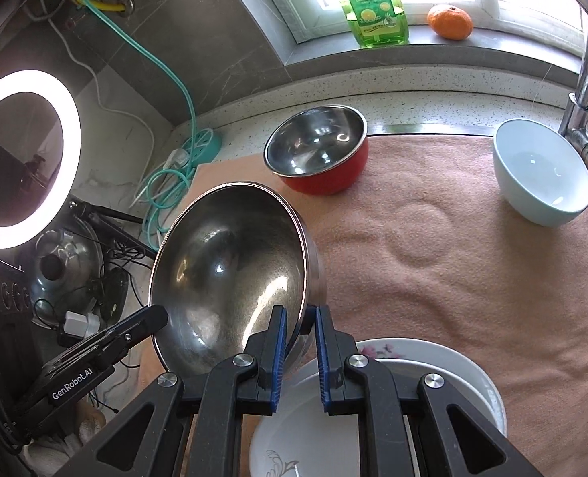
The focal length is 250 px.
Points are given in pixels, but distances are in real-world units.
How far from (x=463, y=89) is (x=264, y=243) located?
40.5cm

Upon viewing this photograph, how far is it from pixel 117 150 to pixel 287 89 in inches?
15.43

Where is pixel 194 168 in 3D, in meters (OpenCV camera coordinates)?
(-0.200, -0.142, 0.459)

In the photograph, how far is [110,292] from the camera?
44.0 centimetres

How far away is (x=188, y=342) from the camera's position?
0.544 feet

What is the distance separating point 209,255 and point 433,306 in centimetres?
18.7

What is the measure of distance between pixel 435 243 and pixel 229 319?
0.600 ft

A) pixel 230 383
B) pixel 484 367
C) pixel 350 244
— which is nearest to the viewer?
pixel 230 383

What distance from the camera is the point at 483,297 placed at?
0.504 feet

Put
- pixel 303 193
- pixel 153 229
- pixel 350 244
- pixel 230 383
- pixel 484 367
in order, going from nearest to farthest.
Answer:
pixel 230 383, pixel 484 367, pixel 350 244, pixel 303 193, pixel 153 229

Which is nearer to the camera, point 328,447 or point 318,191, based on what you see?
point 328,447

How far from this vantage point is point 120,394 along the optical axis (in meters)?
0.330

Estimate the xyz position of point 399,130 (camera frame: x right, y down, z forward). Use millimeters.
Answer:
(146, -154, 303)

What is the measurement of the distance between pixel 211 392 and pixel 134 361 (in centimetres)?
42.7

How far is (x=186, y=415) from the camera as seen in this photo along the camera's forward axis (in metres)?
0.059

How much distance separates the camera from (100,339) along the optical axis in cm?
11.3

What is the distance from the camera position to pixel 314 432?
6.08 inches

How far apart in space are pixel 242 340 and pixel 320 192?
0.157m

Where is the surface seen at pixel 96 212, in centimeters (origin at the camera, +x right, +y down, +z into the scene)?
(-35.2, -5.0, 33.7)

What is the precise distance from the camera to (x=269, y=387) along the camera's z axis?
0.222 feet

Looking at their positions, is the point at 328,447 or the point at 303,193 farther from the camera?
the point at 303,193

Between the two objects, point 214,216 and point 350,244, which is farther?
point 350,244

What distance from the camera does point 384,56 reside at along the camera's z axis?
29.7 centimetres
